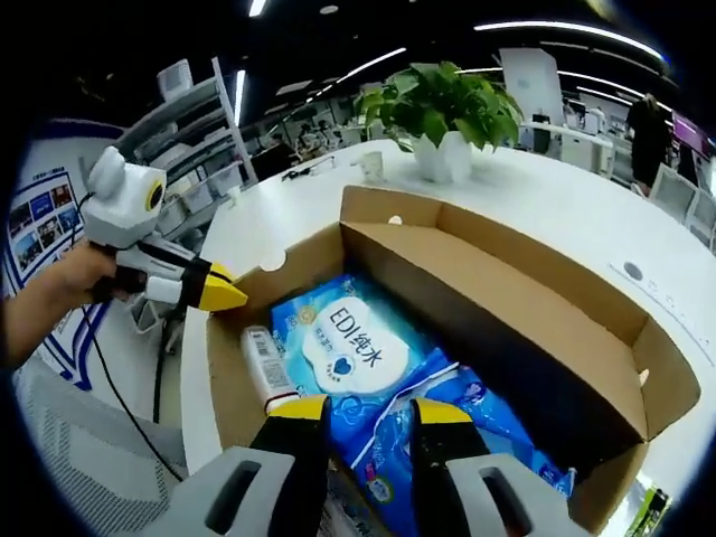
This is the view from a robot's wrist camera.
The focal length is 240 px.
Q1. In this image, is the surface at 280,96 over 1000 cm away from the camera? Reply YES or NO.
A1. NO

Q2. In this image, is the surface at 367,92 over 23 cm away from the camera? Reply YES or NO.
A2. YES

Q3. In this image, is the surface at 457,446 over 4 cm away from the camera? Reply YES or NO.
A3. YES

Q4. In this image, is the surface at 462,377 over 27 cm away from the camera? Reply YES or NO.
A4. NO

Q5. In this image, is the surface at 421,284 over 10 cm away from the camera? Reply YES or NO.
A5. YES

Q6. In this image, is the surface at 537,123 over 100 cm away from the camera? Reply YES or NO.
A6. YES

